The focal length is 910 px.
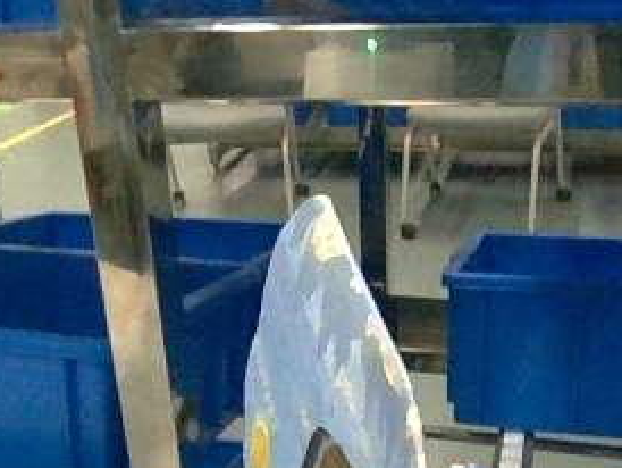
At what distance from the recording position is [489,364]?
980 mm

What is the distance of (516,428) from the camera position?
3.244 ft

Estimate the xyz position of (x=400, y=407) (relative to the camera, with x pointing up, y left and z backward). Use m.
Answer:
(-0.018, -0.009, -0.094)

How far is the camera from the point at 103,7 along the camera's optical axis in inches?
19.44

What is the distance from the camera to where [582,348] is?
3.118 feet

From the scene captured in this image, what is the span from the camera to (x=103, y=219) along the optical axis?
54.0cm

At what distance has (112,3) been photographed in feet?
1.61

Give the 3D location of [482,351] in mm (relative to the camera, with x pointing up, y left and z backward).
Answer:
(-127, -184, -980)

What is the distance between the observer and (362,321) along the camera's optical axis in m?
0.11

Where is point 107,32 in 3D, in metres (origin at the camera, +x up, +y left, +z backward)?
(0.106, 0.109, -0.498)

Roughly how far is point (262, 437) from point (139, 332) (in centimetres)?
42.3

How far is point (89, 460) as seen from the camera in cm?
70.5

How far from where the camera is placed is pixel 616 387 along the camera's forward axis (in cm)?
95.2
